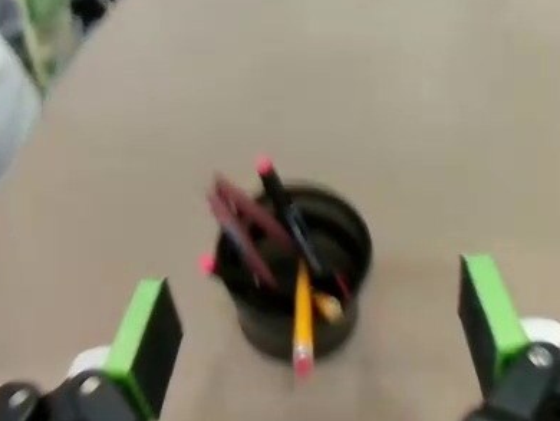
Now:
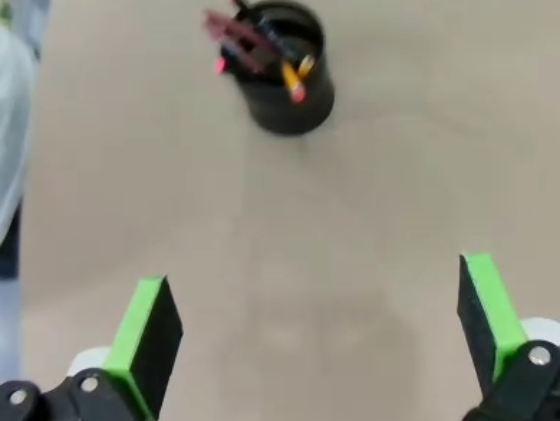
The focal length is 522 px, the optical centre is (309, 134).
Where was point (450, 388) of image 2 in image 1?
out of view
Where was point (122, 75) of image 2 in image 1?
[104, 201]
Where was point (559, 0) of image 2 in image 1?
out of view
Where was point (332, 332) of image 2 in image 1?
out of view
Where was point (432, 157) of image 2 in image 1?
out of view
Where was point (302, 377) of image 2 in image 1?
out of view
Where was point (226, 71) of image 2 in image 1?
[215, 273]
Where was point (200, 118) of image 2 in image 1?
[176, 295]
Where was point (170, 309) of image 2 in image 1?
on the gripper
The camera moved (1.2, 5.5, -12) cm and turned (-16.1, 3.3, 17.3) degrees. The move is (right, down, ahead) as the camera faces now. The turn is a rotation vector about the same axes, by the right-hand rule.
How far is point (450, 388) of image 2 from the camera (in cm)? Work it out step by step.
Match in image 1: out of view, so can't triangulate
Depth ≈ 38.0 cm
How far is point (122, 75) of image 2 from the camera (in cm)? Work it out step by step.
Match in image 1: (104, 201)
Lens distortion: too large to triangulate
Depth ≈ 51.8 cm
